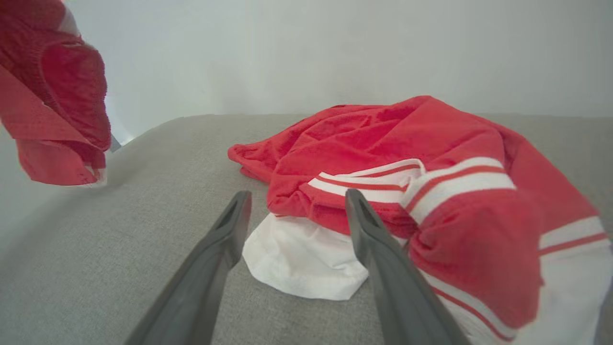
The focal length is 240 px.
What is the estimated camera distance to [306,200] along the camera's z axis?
0.18 m

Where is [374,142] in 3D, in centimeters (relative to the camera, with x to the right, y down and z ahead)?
(6.8, -4.9, 23.9)

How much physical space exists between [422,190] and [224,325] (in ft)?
0.51

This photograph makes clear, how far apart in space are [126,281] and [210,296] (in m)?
0.21

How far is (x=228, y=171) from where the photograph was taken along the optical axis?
0.983 ft

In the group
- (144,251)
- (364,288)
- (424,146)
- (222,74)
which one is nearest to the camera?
(364,288)

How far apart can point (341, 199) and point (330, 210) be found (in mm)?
12

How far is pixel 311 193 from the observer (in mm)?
172

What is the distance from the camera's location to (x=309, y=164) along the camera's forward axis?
226 millimetres

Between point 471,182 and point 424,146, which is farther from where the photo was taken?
point 424,146

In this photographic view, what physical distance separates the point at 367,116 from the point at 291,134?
0.09 m

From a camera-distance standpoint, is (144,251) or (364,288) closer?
(364,288)

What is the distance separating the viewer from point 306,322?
152 millimetres

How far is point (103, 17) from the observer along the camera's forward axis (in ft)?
2.20

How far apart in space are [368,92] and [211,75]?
439mm

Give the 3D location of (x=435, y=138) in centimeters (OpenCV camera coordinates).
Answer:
(11.1, -4.5, 20.2)

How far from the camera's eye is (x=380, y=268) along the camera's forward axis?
0.244 feet

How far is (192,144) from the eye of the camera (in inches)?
15.54

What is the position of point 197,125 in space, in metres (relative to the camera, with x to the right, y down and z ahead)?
(-0.225, -0.133, 0.476)

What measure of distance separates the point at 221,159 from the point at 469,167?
30.3cm

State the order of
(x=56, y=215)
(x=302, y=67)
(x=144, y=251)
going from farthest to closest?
(x=302, y=67), (x=56, y=215), (x=144, y=251)

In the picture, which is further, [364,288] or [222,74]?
[222,74]

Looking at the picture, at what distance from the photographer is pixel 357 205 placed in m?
0.10
